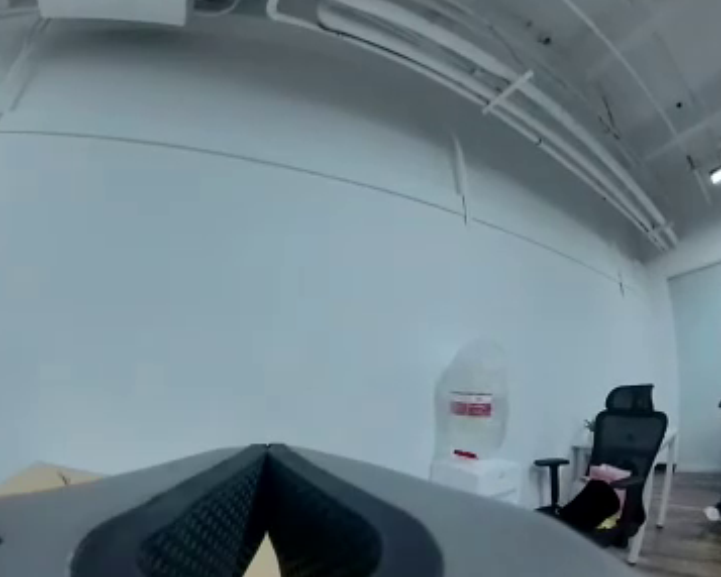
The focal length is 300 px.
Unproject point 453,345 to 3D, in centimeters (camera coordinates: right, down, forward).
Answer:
(48.3, 29.0, 160.2)

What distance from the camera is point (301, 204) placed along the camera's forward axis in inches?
54.33

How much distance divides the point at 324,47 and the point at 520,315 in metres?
2.153

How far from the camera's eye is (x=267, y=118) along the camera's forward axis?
4.686 feet

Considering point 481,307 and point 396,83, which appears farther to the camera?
point 396,83

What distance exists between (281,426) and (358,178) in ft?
4.122

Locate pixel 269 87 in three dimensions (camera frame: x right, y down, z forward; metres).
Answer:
(-0.449, -1.146, 1.496)

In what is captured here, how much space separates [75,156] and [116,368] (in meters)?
0.986

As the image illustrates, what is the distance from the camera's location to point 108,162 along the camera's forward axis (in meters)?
0.977

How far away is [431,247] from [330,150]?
0.744 meters

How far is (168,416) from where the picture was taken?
0.891m

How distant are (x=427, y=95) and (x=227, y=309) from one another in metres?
2.138

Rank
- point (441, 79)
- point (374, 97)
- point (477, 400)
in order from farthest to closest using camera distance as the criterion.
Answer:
point (374, 97) → point (441, 79) → point (477, 400)

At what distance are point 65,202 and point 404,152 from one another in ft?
5.963

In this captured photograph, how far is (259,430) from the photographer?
1044mm

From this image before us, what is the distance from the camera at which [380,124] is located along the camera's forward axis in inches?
71.04

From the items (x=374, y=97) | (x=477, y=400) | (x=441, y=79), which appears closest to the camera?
(x=477, y=400)

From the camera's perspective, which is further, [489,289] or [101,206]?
[489,289]

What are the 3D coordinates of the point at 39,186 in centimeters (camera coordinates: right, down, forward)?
(-131.7, -46.9, 79.6)

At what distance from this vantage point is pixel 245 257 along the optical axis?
118.4 cm

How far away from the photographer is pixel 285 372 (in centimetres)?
115.0

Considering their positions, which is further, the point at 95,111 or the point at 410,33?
the point at 410,33

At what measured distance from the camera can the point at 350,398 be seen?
4.123 ft
